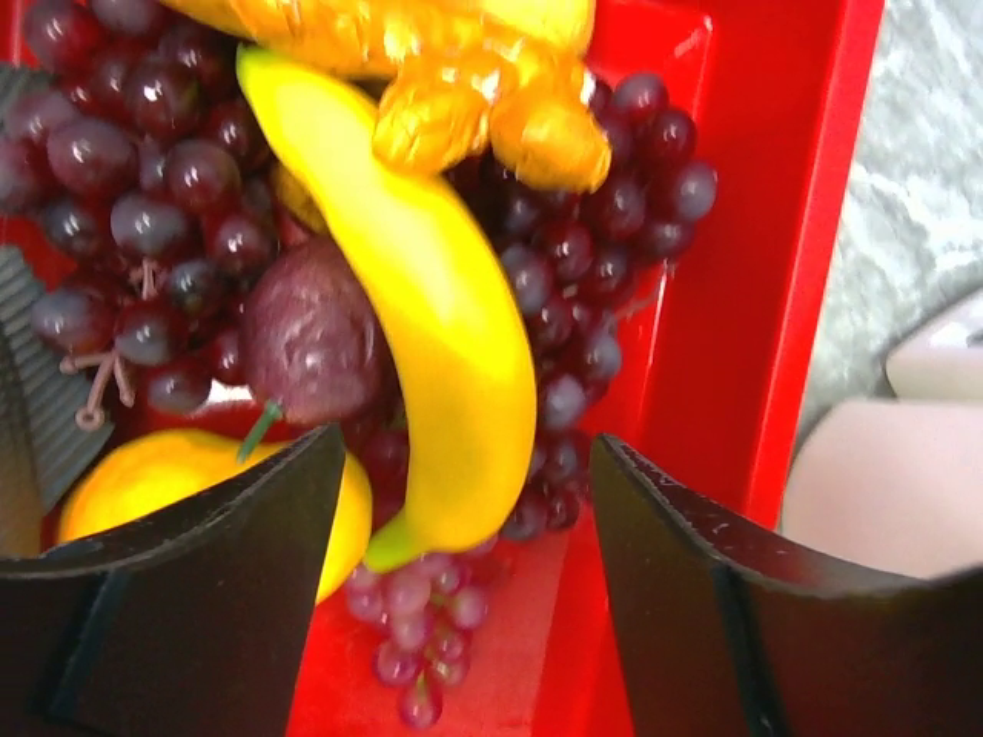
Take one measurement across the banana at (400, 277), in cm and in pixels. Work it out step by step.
Physical size ≈ 13.1 cm
Edges: (350, 84), (470, 545)
Apparent size = √((470 − 350)² + (545 − 84)²) = 476 px
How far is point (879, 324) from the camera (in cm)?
27.6
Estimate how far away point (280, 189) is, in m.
0.19
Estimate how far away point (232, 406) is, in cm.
22.9
